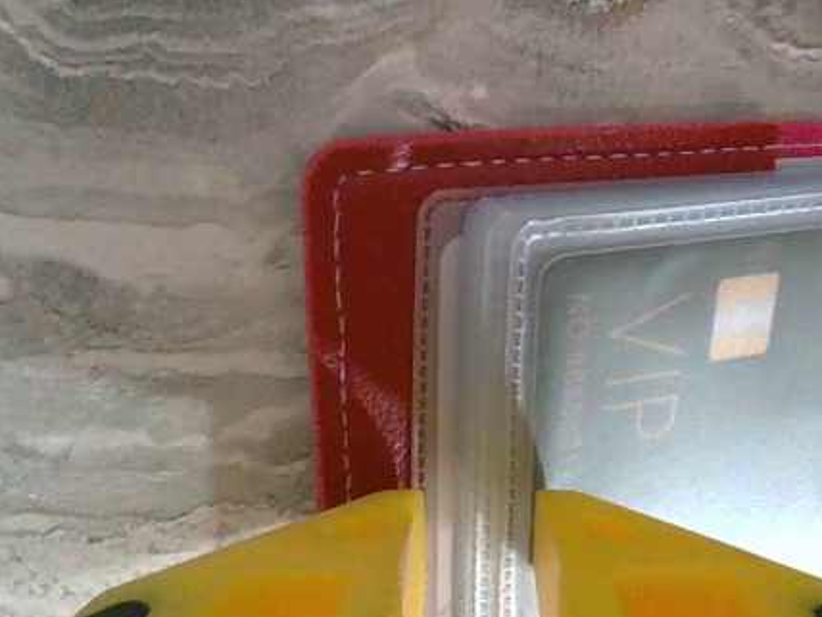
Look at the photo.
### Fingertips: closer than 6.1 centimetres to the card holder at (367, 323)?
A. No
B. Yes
B. Yes

